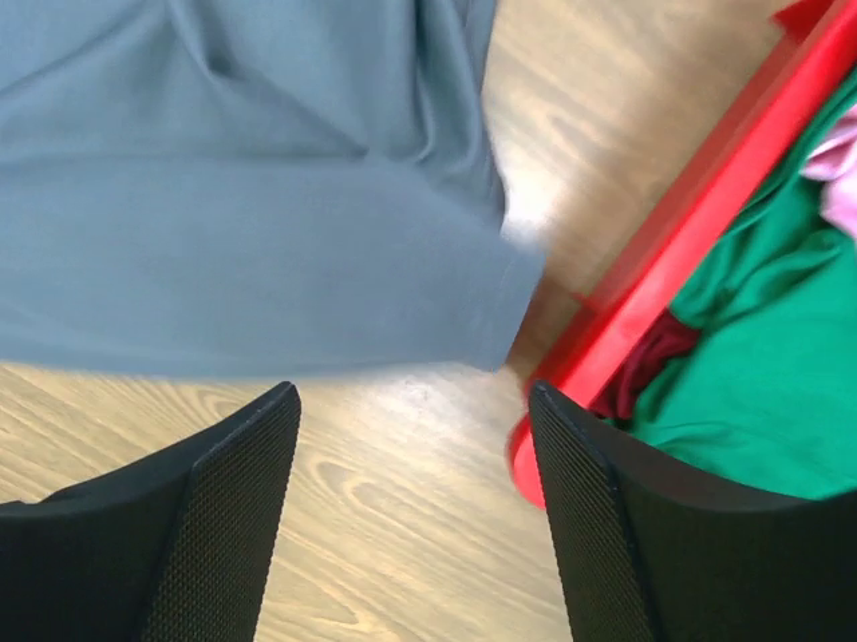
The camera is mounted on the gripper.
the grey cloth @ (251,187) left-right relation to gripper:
Left.
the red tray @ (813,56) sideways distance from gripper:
12.7 centimetres right.
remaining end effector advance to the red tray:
8.9 centimetres.
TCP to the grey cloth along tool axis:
12.5 centimetres.
